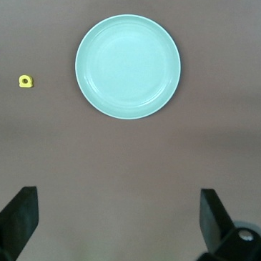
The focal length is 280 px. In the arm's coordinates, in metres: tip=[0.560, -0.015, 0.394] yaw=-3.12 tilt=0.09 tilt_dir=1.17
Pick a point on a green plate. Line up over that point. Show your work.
Green plate: at (127, 66)
Spot straight below the gripper: (139, 85)
Gap right in the picture ≈ -0.023 m
Gap up in the picture ≈ 0.037 m
Picture right, in the arm's axes = (cos(yaw), sin(yaw)) = (cos(-3.12), sin(-3.12)) = (-1.000, -0.022)
Picture up, in the arm's axes = (-sin(yaw), cos(yaw)) = (0.022, -1.000)
Move = gap right × picture right + gap up × picture up = -0.023 × (-1.000, -0.022) + 0.037 × (0.022, -1.000) = (0.024, -0.036) m
Goal = tip + move = (0.560, -0.015) + (0.024, -0.036) = (0.584, -0.051) m
Length of the move = √(0.024² + (-0.036)²) = 0.043 m
Lined up before the move (within 0.02 m)? 0.043 ≥ 0.02, so no
